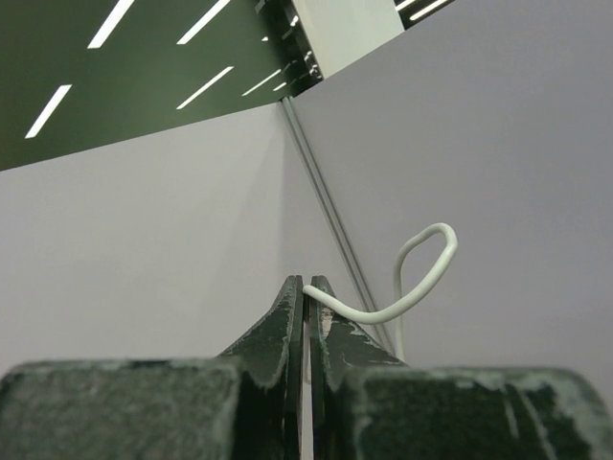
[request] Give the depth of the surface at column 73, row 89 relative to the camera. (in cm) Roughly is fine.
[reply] 264
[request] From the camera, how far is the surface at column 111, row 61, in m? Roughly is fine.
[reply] 2.80
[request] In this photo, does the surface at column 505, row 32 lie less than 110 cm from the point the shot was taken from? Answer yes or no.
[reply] Yes
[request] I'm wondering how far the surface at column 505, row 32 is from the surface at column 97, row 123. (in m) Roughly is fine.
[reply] 2.67
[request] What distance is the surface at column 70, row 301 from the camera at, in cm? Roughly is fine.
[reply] 68
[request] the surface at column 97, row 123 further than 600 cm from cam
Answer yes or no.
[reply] No
